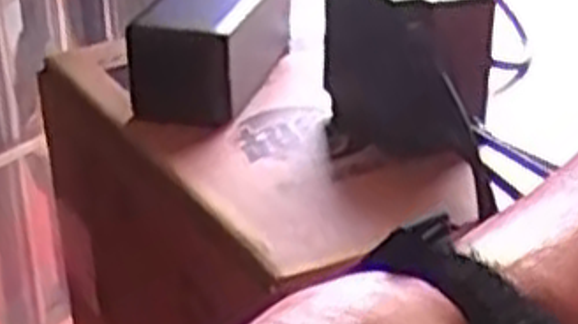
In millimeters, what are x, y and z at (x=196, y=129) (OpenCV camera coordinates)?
(-45, -16, 582)

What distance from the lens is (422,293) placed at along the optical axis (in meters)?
0.22

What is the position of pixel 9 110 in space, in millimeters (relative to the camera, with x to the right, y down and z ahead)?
(-223, -42, 943)

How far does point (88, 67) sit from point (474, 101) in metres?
0.23

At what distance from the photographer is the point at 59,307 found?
949mm

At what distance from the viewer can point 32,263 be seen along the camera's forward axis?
893 millimetres

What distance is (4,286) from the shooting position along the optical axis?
0.87 m

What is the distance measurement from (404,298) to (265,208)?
29.9 centimetres

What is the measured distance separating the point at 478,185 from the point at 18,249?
46.1 centimetres

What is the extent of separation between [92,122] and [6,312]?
11.20 inches

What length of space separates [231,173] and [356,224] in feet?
0.24

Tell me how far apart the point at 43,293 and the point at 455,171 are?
1.591ft

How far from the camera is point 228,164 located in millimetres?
554

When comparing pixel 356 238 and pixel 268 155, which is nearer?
pixel 356 238

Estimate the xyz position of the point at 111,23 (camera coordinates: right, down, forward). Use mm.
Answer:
(-137, -107, 921)

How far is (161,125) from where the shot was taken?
583mm

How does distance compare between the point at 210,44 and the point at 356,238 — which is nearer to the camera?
the point at 356,238

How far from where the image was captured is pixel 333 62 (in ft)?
1.99

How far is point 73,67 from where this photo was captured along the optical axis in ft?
2.21

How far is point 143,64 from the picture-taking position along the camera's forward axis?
0.58 m

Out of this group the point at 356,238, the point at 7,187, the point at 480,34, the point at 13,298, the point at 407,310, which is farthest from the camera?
the point at 13,298

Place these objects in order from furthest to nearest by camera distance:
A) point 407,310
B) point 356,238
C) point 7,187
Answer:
point 7,187 → point 356,238 → point 407,310

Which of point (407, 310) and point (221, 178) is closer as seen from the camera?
point (407, 310)
